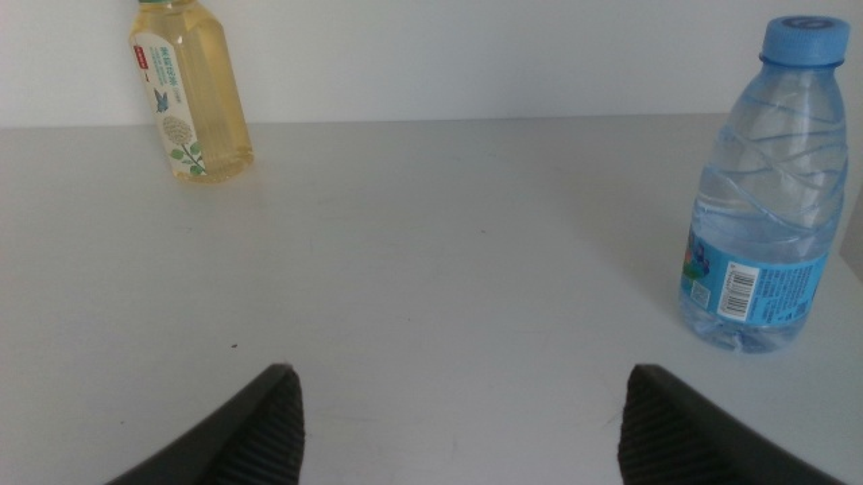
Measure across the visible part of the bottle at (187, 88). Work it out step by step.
True size ≈ 6.9 cm
Opposite edges: (150, 98), (234, 77)
Size in the image = √((234 - 150)² + (98 - 77)²) = 87 px
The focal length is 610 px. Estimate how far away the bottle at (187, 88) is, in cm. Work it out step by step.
Depth = focal length · true size / size in the image = 610 · 6.9 / 87 = 48.4 cm
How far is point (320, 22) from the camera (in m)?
0.583
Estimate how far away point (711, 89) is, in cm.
58.4
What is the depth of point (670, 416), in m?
0.097
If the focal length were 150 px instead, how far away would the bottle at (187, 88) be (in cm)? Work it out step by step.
Depth = focal length · true size / size in the image = 150 · 6.9 / 87 = 11.9 cm
